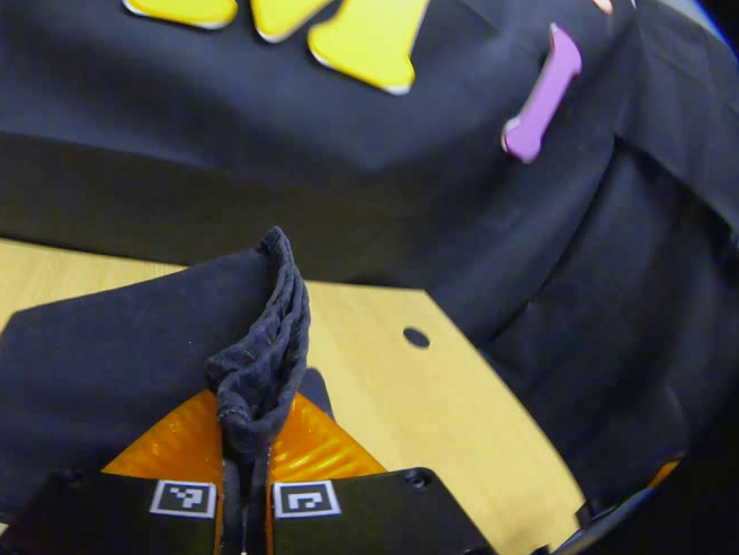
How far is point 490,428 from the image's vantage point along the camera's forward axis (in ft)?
1.830

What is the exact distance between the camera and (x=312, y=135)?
1.239 ft

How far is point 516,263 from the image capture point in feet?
2.894

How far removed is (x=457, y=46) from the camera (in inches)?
14.91

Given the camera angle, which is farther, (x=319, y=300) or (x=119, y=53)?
(x=319, y=300)

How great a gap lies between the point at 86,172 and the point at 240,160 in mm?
176

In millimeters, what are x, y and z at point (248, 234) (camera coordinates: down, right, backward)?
(-64, -157, -448)

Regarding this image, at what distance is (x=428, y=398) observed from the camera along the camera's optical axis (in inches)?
20.95

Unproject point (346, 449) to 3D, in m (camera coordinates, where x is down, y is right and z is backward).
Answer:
(0.058, -0.003, -0.097)

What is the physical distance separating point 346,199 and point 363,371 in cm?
27.0

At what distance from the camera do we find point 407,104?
0.408 meters

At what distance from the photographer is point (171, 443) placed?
8.5 cm

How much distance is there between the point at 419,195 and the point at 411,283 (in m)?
0.245

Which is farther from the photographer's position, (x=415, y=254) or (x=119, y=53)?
(x=415, y=254)

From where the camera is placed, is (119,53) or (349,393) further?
(349,393)

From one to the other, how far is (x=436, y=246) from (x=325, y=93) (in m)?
0.404

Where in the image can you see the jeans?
(265, 354)

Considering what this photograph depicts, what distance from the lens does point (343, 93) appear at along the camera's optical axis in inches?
14.05
